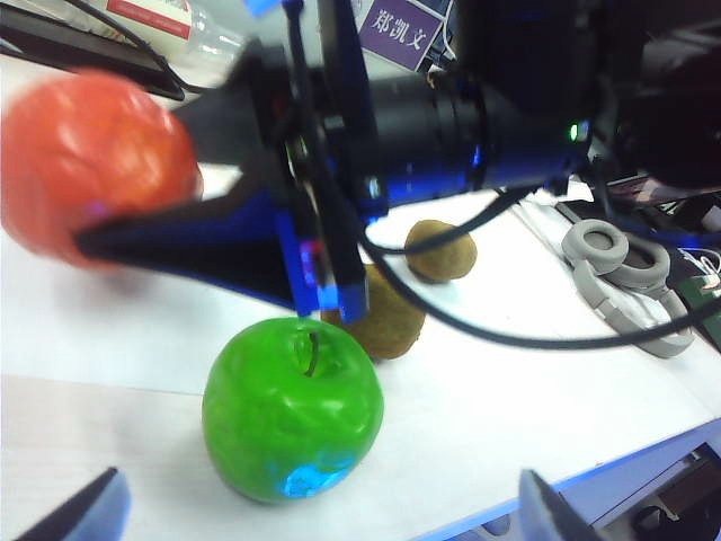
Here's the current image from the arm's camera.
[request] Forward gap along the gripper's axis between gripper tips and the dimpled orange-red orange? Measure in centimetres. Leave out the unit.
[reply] 10.7
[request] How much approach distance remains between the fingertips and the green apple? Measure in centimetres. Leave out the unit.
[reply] 9.0
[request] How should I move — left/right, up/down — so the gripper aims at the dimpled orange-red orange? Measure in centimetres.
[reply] left 8.6, then up 3.0
